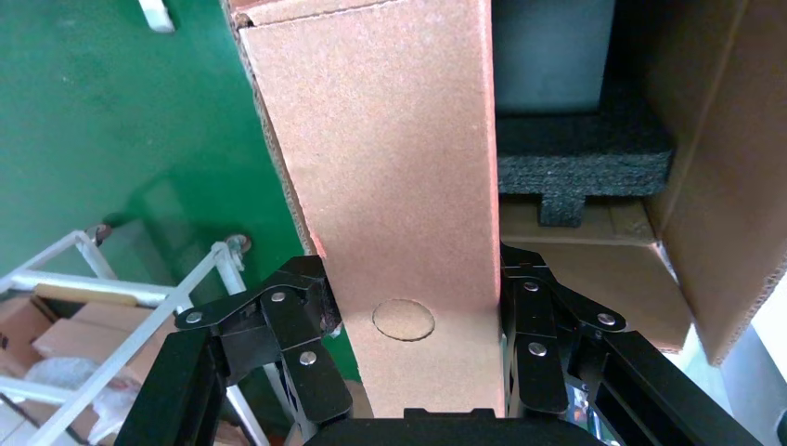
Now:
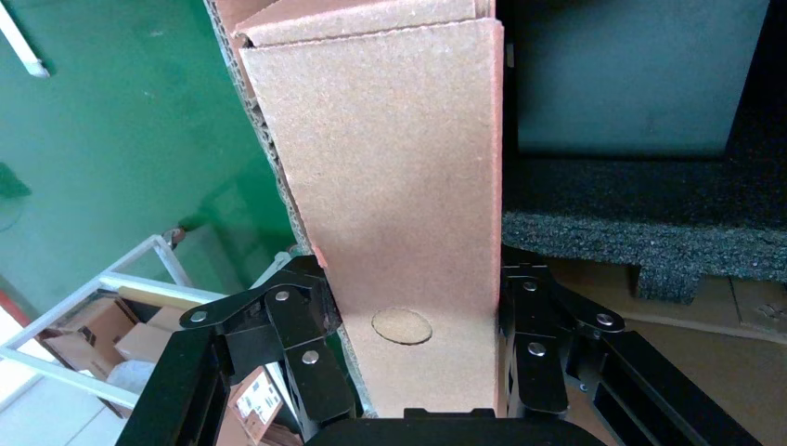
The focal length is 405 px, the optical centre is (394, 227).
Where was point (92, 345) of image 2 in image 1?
[3, 347]
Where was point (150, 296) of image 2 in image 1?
[73, 292]
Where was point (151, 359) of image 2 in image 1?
[77, 354]
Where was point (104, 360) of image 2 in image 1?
[17, 362]
